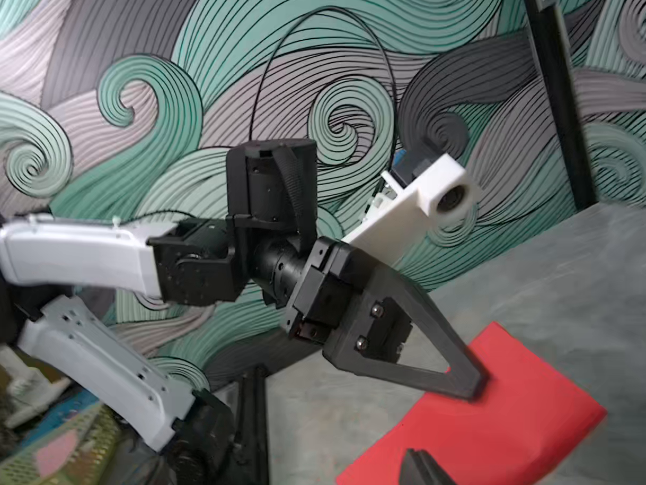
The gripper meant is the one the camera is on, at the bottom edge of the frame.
fingertips to the paper near 519,439 along approach axis: 0.043 m
the paper near 519,439 side-to-side offset from the jaws: Right by 0.101 m
